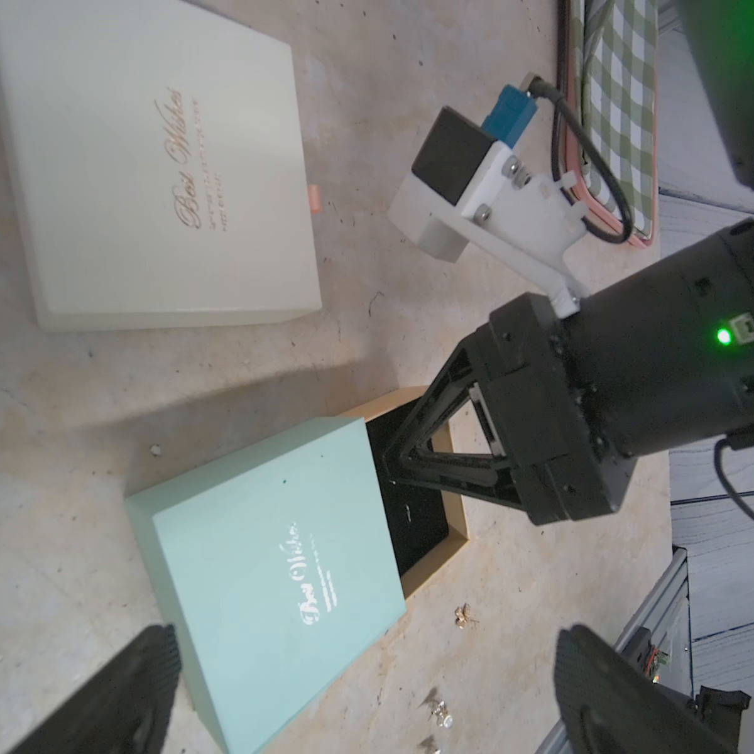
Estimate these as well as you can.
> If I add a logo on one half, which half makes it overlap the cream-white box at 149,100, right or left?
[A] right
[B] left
[B]
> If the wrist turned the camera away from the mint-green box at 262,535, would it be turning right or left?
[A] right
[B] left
[A]
